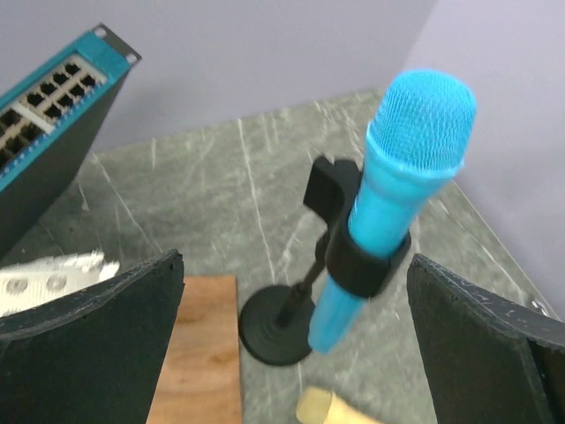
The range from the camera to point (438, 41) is 0.687 m.
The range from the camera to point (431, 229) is 0.643 m.
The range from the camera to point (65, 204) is 0.557 m.
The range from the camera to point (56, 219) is 0.543 m.
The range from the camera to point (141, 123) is 0.608 m.
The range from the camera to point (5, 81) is 0.469 m.
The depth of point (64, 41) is 0.460 m.
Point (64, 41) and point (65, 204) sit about 0.218 m from each other.
